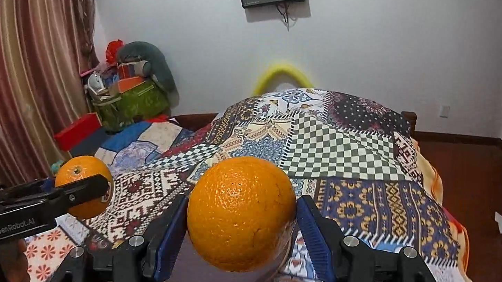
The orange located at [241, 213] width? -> I'd say 53 mm.
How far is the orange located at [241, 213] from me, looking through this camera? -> I'd say 89 mm.
